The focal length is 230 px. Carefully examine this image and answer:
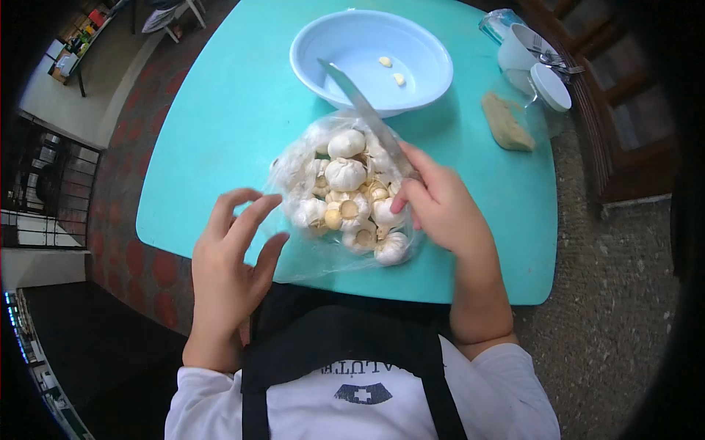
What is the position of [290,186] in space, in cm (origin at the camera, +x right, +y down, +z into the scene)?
(-7.0, -5.2, 28.3)

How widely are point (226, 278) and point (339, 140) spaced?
0.204 m

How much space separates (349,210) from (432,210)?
102 millimetres

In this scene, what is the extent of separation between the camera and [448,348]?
0.791 feet

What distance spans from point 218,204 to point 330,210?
0.441 ft

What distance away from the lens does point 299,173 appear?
0.286 meters

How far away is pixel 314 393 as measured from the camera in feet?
0.557

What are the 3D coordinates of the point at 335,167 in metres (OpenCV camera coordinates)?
(-0.012, -0.073, 0.274)

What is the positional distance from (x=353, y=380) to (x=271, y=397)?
0.280ft

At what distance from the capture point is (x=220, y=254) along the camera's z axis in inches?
6.35

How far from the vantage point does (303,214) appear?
0.889 feet

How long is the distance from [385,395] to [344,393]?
0.135 ft

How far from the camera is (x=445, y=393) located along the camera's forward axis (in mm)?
157

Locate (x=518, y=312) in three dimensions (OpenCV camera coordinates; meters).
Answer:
(0.495, 0.247, 0.466)

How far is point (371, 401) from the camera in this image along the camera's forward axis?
0.171m

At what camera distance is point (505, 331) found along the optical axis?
249 mm

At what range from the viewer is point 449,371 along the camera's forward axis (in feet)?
0.609
